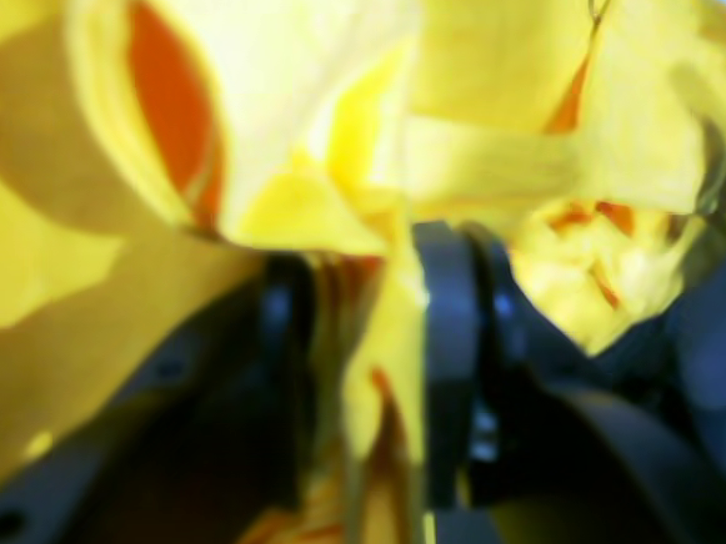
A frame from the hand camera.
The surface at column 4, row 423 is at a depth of 5.7 inches.
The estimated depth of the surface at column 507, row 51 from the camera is 10.0 inches.
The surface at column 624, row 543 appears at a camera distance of 2.6 inches.
